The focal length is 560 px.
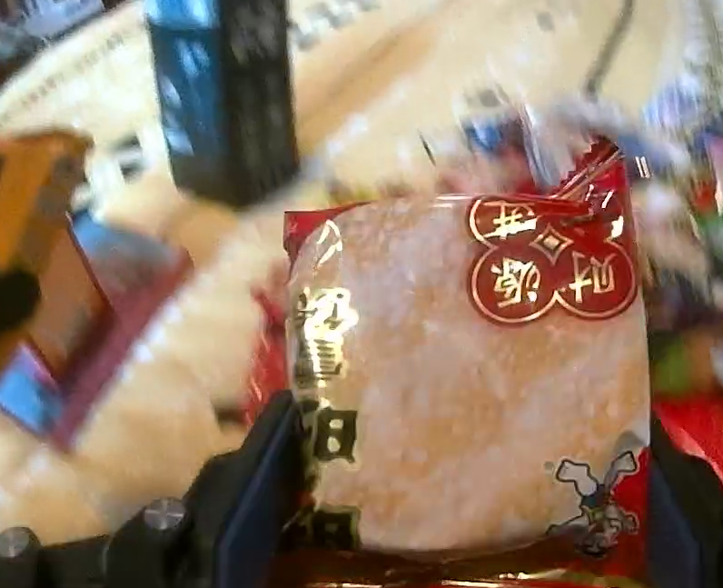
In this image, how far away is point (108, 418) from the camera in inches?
13.24

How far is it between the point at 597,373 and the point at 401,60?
1.945 feet

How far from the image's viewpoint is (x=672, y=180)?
16.58 inches

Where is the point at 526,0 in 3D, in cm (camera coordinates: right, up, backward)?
(22.8, 42.8, -70.7)

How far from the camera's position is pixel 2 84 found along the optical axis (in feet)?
4.249

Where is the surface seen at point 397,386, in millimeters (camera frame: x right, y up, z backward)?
(6, -17, -100)

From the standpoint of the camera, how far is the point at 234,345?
1.198ft

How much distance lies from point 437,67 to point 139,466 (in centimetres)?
50.2

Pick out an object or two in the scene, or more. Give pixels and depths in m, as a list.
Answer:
- pale round cake (468,383): 0.097 m

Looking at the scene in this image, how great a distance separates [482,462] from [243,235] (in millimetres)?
372

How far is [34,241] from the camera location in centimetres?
15.7

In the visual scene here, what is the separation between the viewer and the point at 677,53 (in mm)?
562

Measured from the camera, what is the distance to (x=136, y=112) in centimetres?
62.0

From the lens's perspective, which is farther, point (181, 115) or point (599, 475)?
point (181, 115)

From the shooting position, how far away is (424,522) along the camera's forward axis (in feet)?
0.299

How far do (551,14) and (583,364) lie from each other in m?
0.725

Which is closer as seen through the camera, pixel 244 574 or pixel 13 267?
pixel 244 574

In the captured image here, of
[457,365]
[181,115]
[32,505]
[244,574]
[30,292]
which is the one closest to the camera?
[244,574]
